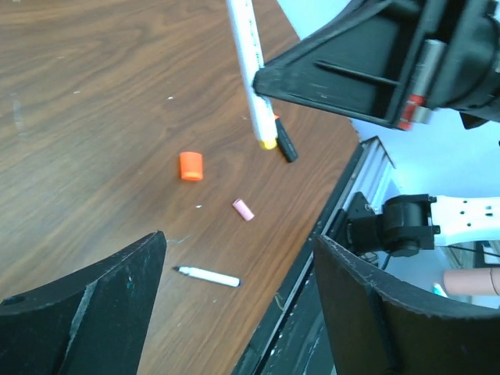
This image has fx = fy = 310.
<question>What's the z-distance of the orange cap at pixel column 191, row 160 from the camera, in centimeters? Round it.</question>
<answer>Roughly 36 cm</answer>
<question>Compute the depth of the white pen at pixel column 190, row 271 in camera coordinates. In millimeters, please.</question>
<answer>Roughly 332 mm</answer>
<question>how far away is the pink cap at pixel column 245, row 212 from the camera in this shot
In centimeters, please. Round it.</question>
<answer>Roughly 40 cm</answer>
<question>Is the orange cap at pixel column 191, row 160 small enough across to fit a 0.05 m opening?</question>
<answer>Yes</answer>
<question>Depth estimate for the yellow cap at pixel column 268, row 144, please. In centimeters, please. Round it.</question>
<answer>Roughly 18 cm</answer>
